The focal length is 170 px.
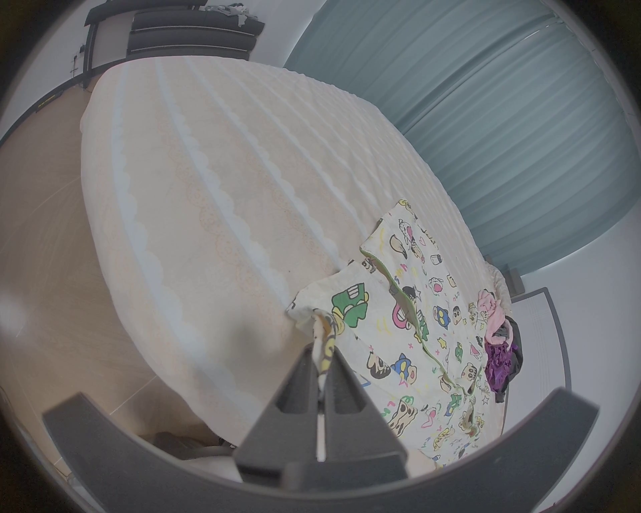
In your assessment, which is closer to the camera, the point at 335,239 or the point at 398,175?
the point at 335,239

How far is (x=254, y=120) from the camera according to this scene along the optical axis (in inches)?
8.35

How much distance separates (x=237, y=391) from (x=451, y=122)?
1.77 meters

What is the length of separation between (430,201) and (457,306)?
0.41 meters

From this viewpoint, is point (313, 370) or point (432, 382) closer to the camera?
point (313, 370)

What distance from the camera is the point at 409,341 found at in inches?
7.64

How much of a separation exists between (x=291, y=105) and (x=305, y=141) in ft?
0.47

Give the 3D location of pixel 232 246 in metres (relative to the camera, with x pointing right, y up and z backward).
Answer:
(-0.071, 0.008, -0.131)

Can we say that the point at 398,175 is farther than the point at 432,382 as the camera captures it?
Yes

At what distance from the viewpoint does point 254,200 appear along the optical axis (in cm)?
16.0

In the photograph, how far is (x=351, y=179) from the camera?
0.923ft

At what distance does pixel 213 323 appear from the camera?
104 millimetres

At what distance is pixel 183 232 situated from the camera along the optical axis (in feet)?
0.37

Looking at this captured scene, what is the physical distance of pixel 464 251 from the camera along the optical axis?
0.63 meters

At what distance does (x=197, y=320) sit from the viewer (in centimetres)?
9.9

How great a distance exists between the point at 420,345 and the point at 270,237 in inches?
9.29

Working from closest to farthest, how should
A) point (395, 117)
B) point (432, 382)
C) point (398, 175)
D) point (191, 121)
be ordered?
point (191, 121), point (432, 382), point (398, 175), point (395, 117)

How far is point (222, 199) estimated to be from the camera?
140mm

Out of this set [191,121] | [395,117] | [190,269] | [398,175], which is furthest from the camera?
[395,117]

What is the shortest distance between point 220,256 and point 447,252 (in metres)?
0.56

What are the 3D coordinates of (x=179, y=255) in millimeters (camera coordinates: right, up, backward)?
(-103, 1, -105)

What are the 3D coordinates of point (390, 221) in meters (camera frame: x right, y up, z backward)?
(0.121, 0.062, -0.285)

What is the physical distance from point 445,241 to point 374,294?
0.46m
